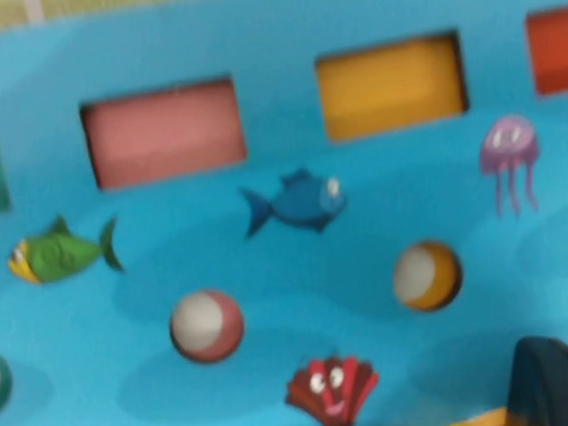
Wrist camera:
(1) How far is the point at (283, 322) from me, looking through this camera?
Solution: 4.9 in, roughly.
(2) i need the depth for the point at (14, 13)
Solution: Roughly 4.7 in from the viewpoint.
(3) please estimate depth for the point at (201, 57)
Solution: 4.7 in, roughly.
(4) For the log: distance between the point at (549, 103) and the point at (62, 295)?
Solution: I get 3.6 in.
(5) What is the distance between the camera and the point at (549, 103)?
Solution: Somewhere near 5.0 in.
